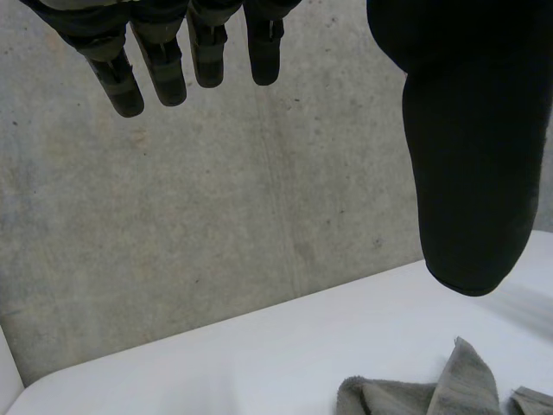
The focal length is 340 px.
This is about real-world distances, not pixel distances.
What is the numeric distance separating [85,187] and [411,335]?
2.130ft

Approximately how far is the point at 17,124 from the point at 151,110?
0.230m

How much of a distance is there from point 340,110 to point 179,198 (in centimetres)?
39.1

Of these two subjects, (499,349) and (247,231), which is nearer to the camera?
(499,349)

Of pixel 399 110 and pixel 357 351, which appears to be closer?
pixel 357 351

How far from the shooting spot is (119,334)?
685 mm

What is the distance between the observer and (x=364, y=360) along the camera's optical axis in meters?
0.538

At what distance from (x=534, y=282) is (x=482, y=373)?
374 millimetres

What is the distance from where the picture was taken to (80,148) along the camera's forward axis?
625mm

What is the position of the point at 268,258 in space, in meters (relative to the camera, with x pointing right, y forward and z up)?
(-0.020, 0.743, -0.104)

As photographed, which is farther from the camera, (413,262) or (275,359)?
(413,262)

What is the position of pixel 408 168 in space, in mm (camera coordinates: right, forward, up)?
(309, 800, 100)

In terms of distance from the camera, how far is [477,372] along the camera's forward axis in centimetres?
40.0

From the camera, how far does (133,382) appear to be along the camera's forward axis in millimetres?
572

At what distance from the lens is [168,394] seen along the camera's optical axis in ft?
1.739

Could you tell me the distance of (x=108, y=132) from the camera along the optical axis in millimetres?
633

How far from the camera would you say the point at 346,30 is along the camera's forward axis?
0.721 metres

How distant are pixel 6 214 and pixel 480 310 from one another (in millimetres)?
877

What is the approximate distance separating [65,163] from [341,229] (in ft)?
1.892

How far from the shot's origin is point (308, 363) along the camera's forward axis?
552 mm

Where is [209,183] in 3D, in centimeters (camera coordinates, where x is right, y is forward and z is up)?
(-13.8, 69.1, 5.4)
